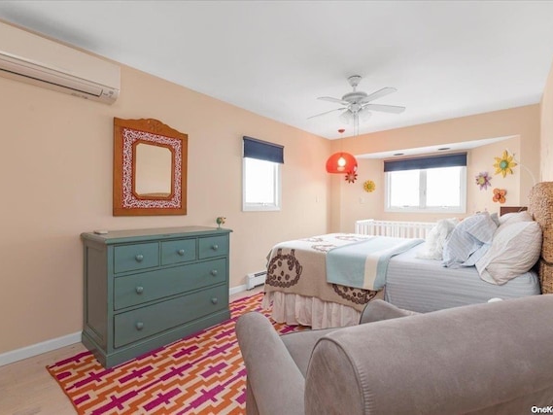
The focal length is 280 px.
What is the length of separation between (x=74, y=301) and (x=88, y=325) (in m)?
0.23

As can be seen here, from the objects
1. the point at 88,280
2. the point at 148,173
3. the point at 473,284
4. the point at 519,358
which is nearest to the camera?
the point at 519,358

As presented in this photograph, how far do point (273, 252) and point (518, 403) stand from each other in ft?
7.61

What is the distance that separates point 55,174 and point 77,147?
0.28 meters

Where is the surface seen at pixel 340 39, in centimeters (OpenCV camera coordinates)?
(50, -130, 219)

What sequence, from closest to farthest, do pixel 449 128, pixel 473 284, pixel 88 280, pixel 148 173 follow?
pixel 473 284 < pixel 88 280 < pixel 148 173 < pixel 449 128

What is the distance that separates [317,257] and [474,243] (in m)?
1.20

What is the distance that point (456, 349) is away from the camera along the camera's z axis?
19.9 inches

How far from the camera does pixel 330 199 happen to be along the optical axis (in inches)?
221

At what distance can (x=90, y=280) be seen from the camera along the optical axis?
7.39 feet

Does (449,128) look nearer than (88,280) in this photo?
No

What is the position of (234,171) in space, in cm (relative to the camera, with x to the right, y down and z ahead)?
(-54, -47, 365)

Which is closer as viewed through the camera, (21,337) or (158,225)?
(21,337)

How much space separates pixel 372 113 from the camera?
391 centimetres

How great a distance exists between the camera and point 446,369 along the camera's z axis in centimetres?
48

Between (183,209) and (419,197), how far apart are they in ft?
13.5

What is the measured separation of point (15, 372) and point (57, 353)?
0.27m

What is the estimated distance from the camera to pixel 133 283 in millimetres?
2117

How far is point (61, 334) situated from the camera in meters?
2.25

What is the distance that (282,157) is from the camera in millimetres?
4356

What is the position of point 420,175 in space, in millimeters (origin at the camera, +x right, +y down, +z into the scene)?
(2576, -577, 5061)

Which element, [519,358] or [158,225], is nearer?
[519,358]

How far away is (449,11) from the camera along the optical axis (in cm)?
188
